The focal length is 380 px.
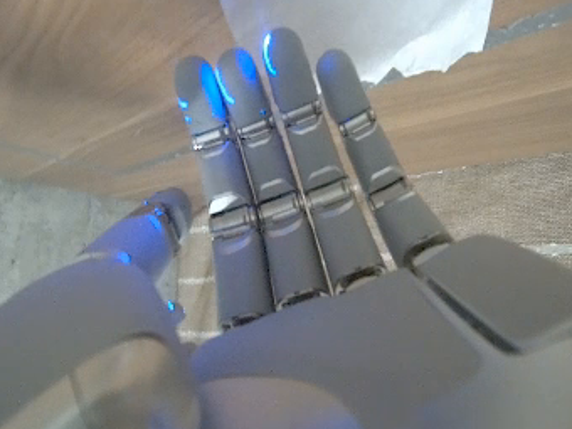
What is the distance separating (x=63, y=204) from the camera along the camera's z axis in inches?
27.41

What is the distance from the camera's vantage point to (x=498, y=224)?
1.515ft

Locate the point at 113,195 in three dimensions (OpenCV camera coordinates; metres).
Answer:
(-0.340, -0.034, 0.737)

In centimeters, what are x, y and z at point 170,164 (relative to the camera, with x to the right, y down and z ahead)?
(-16.2, -6.5, 52.5)

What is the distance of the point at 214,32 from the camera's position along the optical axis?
0.234 metres

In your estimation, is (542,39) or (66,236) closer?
(542,39)

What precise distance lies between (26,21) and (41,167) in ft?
1.286

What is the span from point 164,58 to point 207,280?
0.620 m

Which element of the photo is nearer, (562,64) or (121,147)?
(562,64)

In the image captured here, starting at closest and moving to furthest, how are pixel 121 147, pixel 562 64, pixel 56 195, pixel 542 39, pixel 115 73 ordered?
pixel 542 39 < pixel 562 64 < pixel 115 73 < pixel 121 147 < pixel 56 195

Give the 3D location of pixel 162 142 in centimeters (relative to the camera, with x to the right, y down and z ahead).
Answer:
(-14.5, -7.8, 44.0)

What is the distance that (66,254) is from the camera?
2.298 feet

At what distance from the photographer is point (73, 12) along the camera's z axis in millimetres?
220

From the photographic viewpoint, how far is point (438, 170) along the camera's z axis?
50.8 centimetres

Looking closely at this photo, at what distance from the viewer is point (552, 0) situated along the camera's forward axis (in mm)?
196

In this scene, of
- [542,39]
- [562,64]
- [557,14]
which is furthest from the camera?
[562,64]

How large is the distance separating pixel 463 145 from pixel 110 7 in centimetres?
35.5

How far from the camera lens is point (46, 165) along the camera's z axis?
0.550 meters

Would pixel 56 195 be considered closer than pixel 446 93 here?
No

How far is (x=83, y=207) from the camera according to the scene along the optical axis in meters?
0.723

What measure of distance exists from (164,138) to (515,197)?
1.370 ft

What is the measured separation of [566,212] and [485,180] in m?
0.089

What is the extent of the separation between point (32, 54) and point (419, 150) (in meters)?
0.375
